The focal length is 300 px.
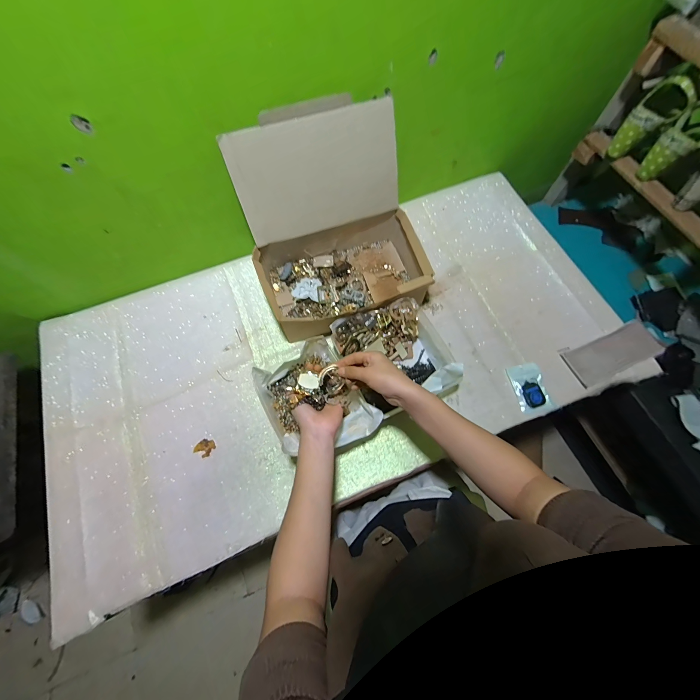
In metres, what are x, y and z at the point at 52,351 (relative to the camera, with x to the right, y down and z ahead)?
(-0.633, 0.003, 0.640)

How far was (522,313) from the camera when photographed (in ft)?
2.193

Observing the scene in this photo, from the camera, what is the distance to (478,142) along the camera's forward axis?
74.7 centimetres

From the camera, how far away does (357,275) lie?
0.703 metres

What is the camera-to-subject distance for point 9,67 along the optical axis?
0.355 metres

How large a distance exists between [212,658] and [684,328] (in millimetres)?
1768

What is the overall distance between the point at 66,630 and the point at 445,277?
943 mm

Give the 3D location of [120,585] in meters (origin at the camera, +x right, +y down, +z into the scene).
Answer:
(-0.387, 0.396, 0.507)

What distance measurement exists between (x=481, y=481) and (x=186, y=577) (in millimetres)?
506

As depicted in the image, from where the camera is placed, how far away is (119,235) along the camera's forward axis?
57.5 cm

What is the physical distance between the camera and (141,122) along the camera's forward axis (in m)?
0.443

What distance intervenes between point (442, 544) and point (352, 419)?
0.856ft

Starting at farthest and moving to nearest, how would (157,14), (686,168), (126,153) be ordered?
(686,168)
(126,153)
(157,14)

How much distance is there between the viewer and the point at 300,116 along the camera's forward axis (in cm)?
51.0

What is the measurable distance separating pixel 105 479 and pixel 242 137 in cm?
65.9

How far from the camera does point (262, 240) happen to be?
2.018 ft

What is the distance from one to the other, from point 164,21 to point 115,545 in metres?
0.781

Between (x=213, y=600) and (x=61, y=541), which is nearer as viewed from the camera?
(x=61, y=541)

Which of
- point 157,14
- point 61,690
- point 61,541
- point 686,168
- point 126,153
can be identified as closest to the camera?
point 157,14

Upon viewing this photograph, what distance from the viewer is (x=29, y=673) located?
1018mm

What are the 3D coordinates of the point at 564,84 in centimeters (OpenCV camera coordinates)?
(47.9, -59.3, 67.3)

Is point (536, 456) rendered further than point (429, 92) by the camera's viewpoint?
Yes

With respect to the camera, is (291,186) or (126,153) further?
(291,186)
